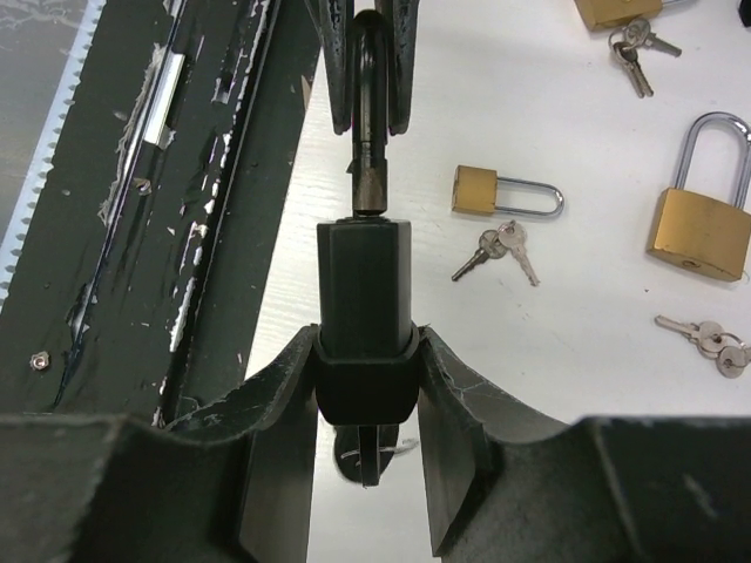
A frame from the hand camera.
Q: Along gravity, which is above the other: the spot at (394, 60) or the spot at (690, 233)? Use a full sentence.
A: The one that's higher is the spot at (394, 60).
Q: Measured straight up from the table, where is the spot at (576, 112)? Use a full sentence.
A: The spot at (576, 112) is 0.0 inches above the table.
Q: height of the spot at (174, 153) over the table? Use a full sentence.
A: Measured up from the table, the spot at (174, 153) is at 0.0 inches.
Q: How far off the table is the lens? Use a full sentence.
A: The camera is 11.3 inches above the table.
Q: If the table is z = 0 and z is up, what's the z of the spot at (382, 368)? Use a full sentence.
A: Relative to the table, the height of the spot at (382, 368) is 6.7 inches.
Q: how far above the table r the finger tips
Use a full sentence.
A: To bring its tips level with the table, the hand must descend 5.3 inches.
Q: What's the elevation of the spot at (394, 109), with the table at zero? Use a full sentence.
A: Measured up from the table, the spot at (394, 109) is at 6.8 inches.
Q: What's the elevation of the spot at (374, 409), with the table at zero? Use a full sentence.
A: Measured up from the table, the spot at (374, 409) is at 6.5 inches.
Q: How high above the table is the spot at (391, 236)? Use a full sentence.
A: Measured up from the table, the spot at (391, 236) is at 7.2 inches.
